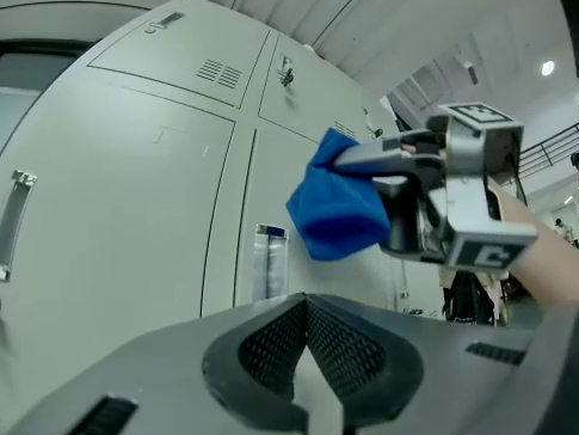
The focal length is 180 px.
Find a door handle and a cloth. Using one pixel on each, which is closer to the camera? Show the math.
Door handle: at (268, 262), depth ≈ 19.4 cm
Cloth: at (334, 202), depth ≈ 13.8 cm
Comparison: 13.8 < 19.4
Closer to the camera: cloth
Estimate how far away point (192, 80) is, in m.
0.22
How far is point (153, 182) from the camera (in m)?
0.15
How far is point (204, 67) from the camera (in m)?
0.24
